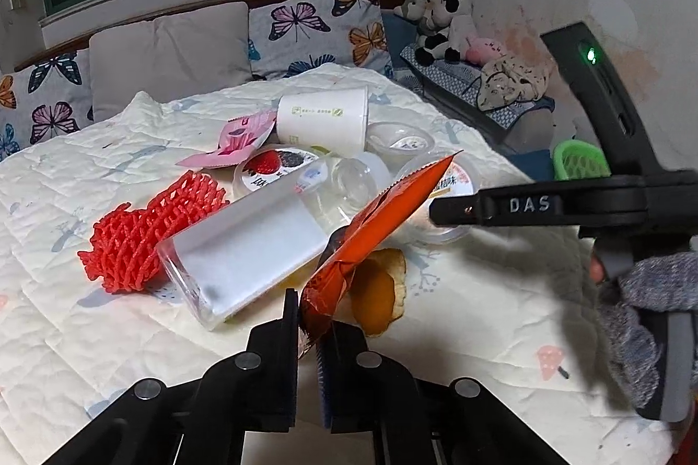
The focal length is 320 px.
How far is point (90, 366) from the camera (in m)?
0.158
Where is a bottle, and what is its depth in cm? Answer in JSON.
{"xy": [222, 262], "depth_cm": 16.4}
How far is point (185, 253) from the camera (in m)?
0.159
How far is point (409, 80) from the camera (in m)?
1.273
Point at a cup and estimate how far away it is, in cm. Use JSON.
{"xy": [329, 120], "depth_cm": 27.8}
